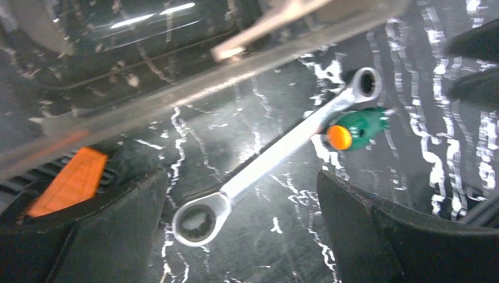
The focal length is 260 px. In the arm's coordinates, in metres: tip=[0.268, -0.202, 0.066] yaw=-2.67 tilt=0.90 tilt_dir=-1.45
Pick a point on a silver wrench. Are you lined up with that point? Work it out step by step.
Silver wrench: at (200, 217)
Spot straight below the gripper: (213, 163)
Gap right in the image ≈ -0.011 m
Gap up in the image ≈ -0.042 m
Image right, in the arm's axes = (cos(yaw), sin(yaw)) = (cos(-2.67), sin(-2.67)) = (-0.891, -0.454)
Image up, in the arm's axes = (-sin(yaw), cos(yaw)) = (0.454, -0.891)
Move = gap right × image right + gap up × image up = -0.011 × (-0.891, -0.454) + (-0.042) × (0.454, -0.891) = (-0.009, 0.042) m
New position = tip + move = (0.268, -0.202) + (-0.009, 0.042) = (0.259, -0.160) m
Distance to move = √((-0.009)² + 0.042²) = 0.043 m
Lined up (within 0.02 m)? 0.043 ≥ 0.02, so no
